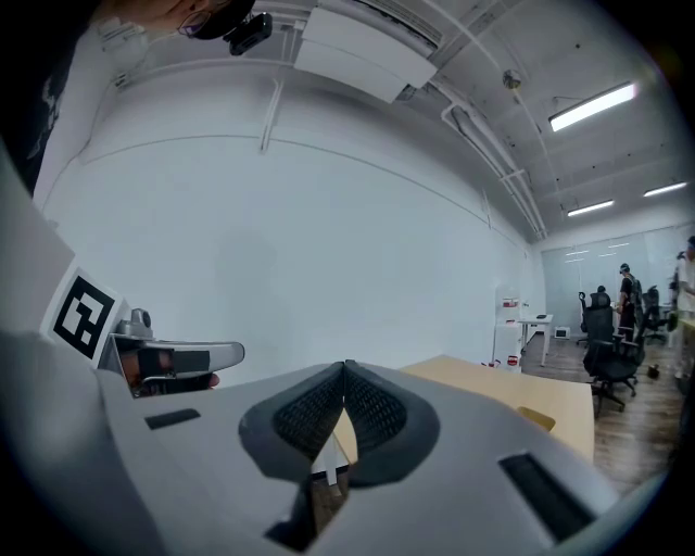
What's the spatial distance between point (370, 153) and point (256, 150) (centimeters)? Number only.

72.6

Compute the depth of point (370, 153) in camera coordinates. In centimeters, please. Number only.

96.5

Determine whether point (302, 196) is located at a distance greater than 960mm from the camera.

no

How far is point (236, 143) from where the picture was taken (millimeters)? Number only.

630

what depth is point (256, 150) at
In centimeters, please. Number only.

67.6

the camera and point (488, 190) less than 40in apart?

no

